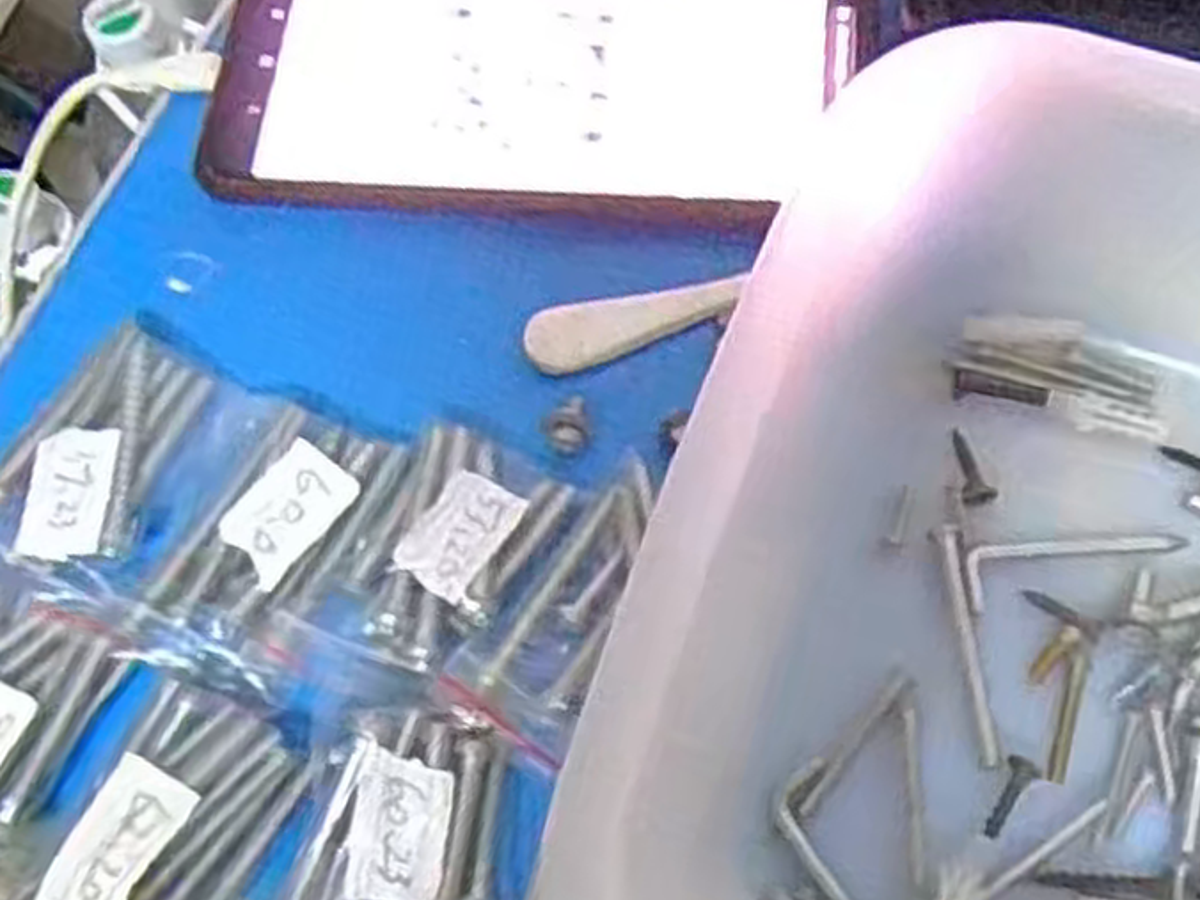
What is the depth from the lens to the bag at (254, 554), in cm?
28.9
